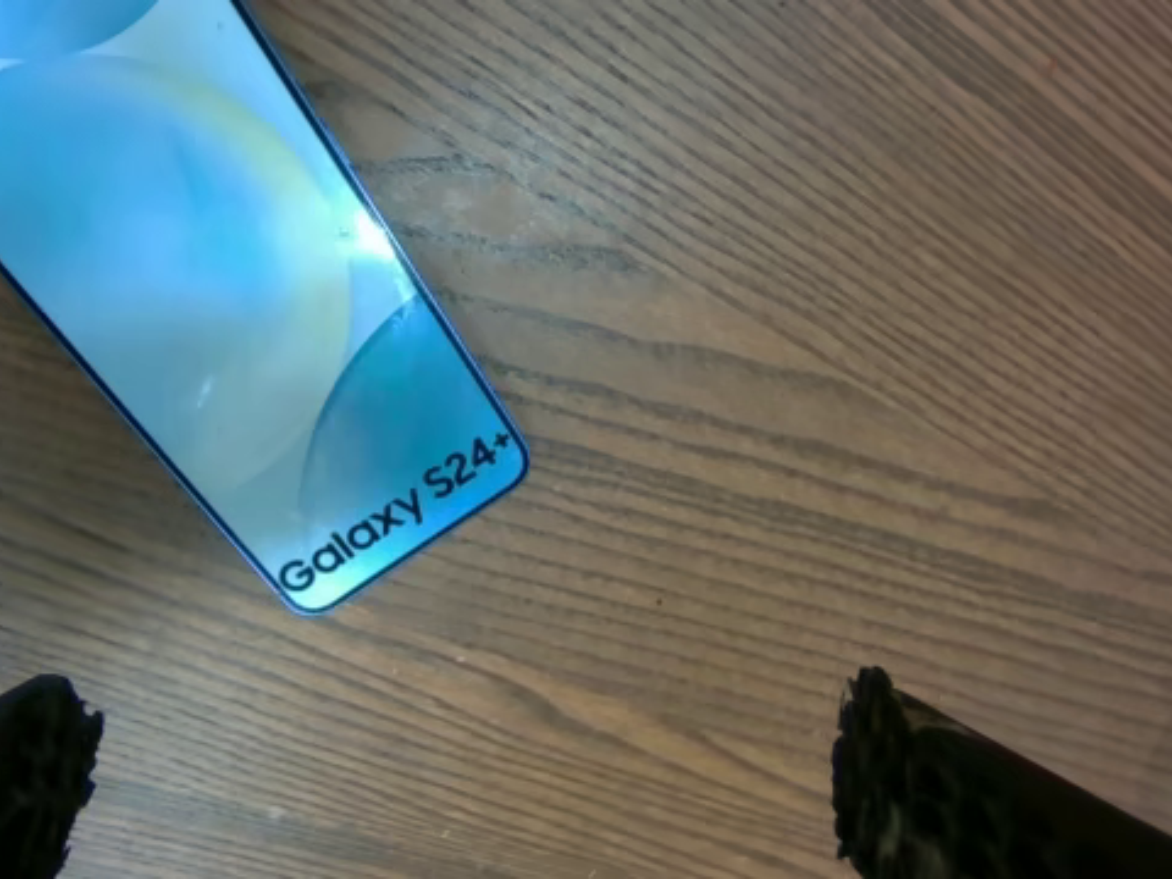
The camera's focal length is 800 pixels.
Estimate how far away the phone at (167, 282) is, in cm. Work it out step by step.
Physical size: about 7.6 cm
Endpoints: (76, 361), (333, 139)
Size in the image = sqrt((333 - 76)^2 + (361 - 139)^2) = 340 px
Depth = focal length * physical size / size in the image = 800 * 7.6 / 340 = 17.9 cm
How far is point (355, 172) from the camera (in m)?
0.186
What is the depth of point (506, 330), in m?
0.205
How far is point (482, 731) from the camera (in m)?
0.243
